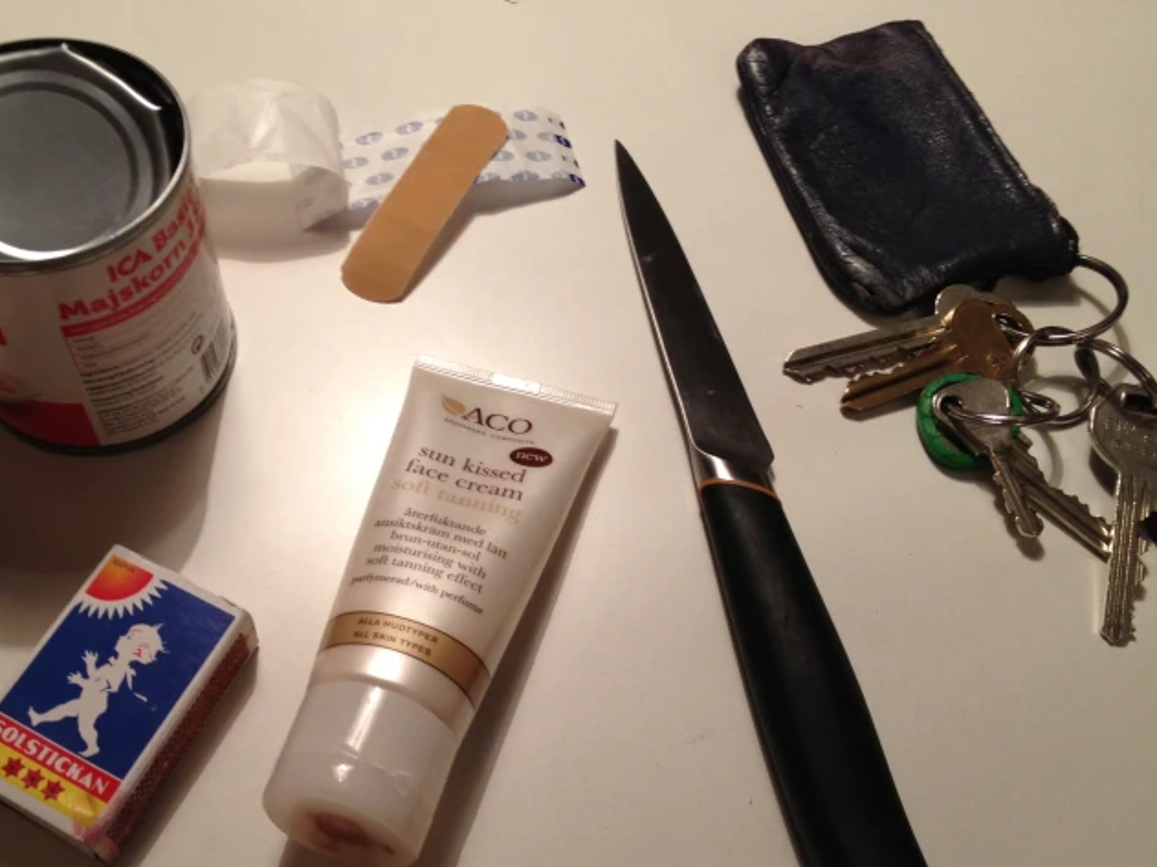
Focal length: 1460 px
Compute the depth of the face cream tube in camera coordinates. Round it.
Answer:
33 cm.
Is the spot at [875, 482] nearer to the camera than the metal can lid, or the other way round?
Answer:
The metal can lid.
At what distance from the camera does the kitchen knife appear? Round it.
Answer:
35 cm.
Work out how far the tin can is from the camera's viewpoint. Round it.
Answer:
32 cm.
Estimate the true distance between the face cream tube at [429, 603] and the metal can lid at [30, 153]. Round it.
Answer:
14 cm.
